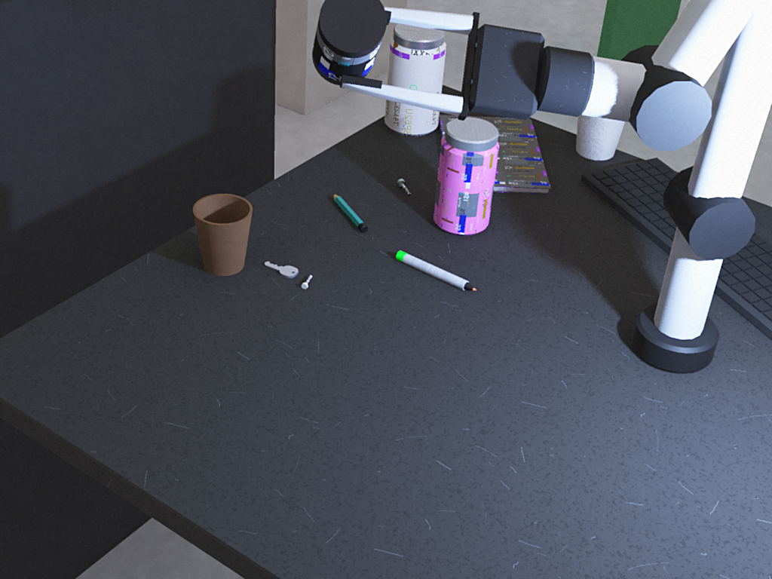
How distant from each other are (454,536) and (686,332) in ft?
1.237

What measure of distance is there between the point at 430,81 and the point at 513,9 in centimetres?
303.8

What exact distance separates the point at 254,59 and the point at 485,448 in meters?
1.043

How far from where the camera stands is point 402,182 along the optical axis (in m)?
1.554

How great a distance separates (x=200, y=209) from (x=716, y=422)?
0.624 meters

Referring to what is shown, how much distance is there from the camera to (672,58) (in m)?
1.033

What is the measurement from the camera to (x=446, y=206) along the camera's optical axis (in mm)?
1451

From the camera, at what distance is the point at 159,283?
134.9 cm

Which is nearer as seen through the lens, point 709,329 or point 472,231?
point 709,329

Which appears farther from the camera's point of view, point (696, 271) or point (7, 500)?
point (7, 500)

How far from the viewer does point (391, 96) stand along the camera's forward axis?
102.7cm

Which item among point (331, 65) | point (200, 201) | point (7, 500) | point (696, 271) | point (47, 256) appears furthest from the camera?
point (7, 500)

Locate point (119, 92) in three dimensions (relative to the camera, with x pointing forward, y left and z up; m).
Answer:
(1.748, 0.400, 0.296)

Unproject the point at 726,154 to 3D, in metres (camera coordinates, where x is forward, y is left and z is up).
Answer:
(1.138, -0.333, 0.132)

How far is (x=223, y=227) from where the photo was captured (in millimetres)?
1318

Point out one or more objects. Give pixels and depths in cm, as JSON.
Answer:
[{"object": "cup", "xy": [223, 238], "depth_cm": 132.9}, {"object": "bottle", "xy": [347, 38], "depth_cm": 95.9}]

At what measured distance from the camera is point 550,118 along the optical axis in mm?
3792

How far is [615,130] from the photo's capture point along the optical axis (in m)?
1.628
